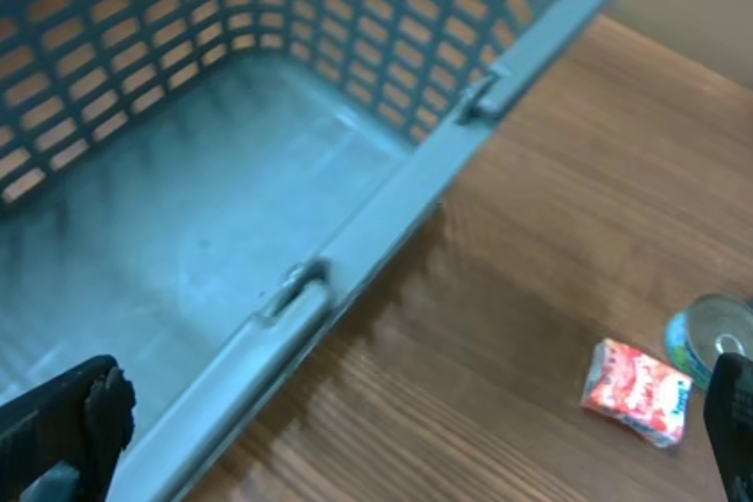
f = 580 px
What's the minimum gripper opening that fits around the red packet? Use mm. 52
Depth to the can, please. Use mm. 462
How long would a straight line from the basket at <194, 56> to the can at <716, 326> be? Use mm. 478
